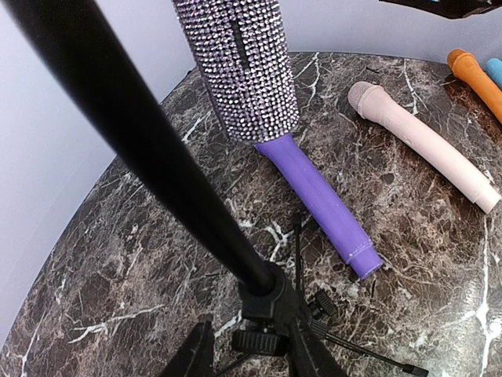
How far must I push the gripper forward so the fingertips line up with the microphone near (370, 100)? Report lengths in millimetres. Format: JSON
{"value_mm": 257}
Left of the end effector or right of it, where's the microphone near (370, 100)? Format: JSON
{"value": "right"}
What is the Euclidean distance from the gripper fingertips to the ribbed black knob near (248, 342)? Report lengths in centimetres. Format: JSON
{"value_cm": 0.7}
